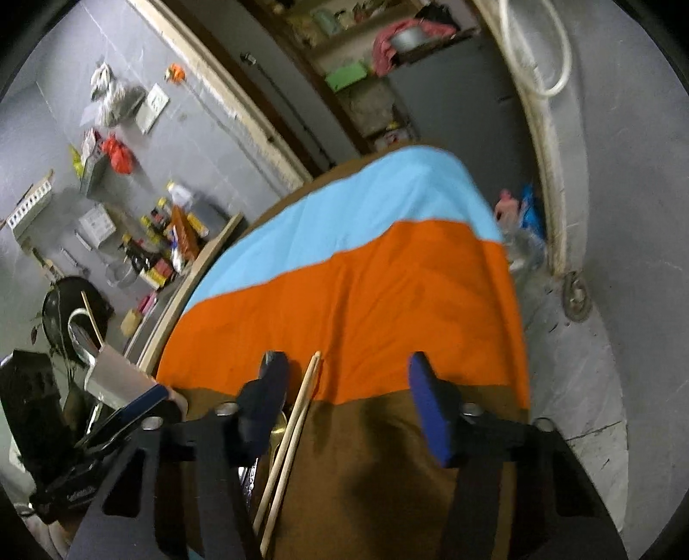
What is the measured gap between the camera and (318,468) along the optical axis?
0.135 metres

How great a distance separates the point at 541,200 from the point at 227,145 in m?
1.063

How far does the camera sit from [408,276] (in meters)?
0.202

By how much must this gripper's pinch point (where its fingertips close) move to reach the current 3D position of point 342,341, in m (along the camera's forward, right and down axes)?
(0.072, -0.004, 0.002)

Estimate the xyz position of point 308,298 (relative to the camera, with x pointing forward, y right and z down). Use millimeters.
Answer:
(258, -37, 7)

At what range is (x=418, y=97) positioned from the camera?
2.408 ft

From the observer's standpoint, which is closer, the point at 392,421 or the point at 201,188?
the point at 392,421

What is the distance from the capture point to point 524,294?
0.840m

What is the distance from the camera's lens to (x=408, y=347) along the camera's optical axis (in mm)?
167

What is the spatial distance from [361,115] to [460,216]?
1813 millimetres

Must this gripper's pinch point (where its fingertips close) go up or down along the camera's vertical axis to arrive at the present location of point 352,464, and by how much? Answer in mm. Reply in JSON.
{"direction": "down", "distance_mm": 63}

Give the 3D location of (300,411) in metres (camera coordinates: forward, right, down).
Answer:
(0.165, -0.031, 0.082)

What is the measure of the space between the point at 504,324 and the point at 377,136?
6.297 ft

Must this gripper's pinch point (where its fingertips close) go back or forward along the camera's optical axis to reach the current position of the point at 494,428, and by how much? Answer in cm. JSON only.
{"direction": "back", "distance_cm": 6.3}

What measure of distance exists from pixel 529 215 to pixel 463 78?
567 mm

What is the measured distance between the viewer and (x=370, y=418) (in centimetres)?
14.6

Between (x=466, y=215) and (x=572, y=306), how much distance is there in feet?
2.664

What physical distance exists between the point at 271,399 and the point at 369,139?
6.636 ft

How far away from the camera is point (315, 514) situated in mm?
112

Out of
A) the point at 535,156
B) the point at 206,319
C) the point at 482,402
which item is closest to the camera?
the point at 482,402

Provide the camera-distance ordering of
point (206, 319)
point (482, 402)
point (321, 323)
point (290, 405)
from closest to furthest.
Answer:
1. point (482, 402)
2. point (290, 405)
3. point (321, 323)
4. point (206, 319)

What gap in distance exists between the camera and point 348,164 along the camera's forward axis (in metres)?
0.397

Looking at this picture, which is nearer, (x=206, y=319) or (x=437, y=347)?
(x=437, y=347)

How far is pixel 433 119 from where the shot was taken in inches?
31.14

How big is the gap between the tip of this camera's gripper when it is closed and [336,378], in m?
0.058

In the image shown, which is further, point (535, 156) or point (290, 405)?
point (535, 156)

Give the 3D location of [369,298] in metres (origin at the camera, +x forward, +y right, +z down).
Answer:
(0.212, 0.018, 0.006)
